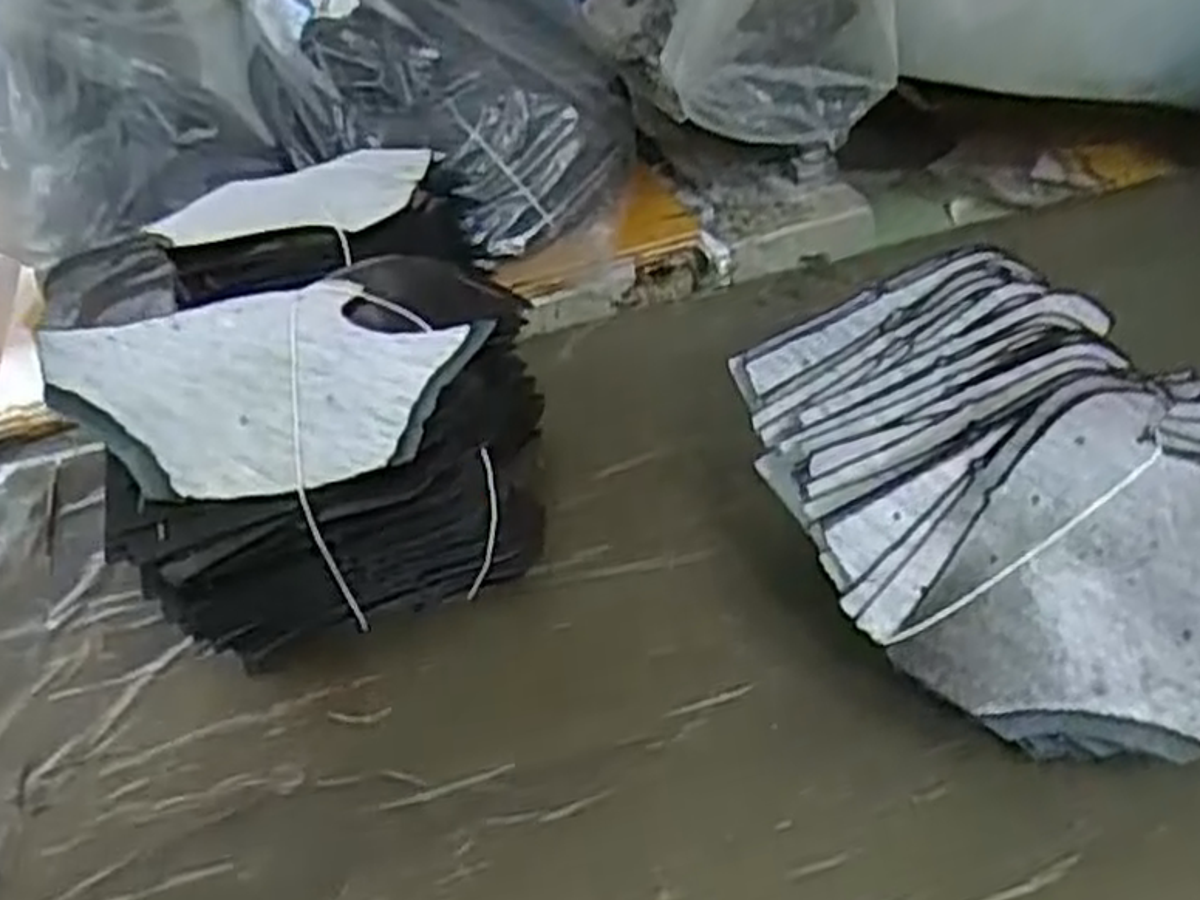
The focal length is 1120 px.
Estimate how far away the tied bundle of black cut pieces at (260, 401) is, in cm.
40.2
